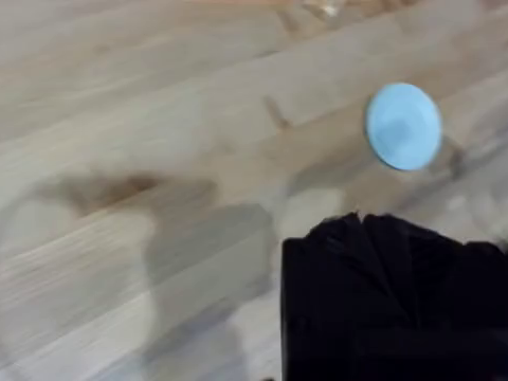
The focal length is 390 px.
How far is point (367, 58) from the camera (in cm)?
49.4
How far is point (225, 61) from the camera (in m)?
0.428
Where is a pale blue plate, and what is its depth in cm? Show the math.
Pixel: (401, 116)
Edges: (403, 84), (403, 169)
Size in pixels = 169 - 84 = 85 px
Physical size ≈ 11.2 cm
Depth = focal length × physical size / size in pixels = 390 × 11.2 / 85 = 51.4 cm
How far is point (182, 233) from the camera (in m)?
0.398
